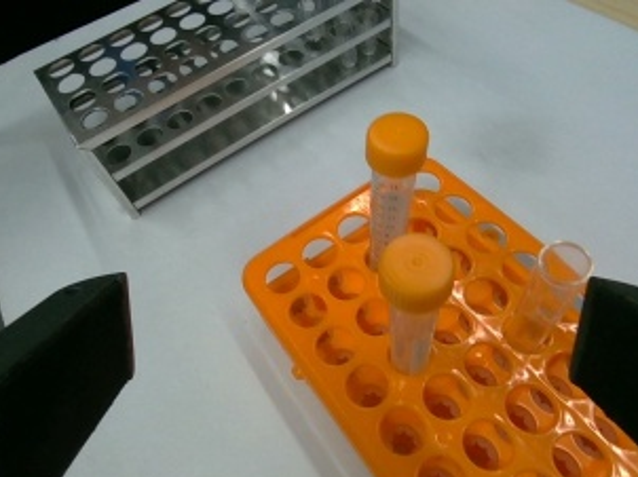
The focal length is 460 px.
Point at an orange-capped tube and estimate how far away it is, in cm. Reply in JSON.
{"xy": [417, 260], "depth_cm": 12.5}
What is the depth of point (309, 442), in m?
0.229
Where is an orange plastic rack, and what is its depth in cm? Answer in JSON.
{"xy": [476, 433], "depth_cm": 17.6}
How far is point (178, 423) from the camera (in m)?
0.245
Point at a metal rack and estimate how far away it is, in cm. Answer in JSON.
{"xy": [199, 79], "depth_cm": 28.5}
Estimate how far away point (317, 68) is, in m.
0.350
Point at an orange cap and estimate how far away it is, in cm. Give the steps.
Pixel: (398, 131)
Edges: (397, 112), (397, 176)
Size in pixels = 176 - 112 = 64 px
Actual size: about 2.2 cm
Distance = focal length * actual size / size in pixels = 460 * 2.2 / 64 = 15.8 cm
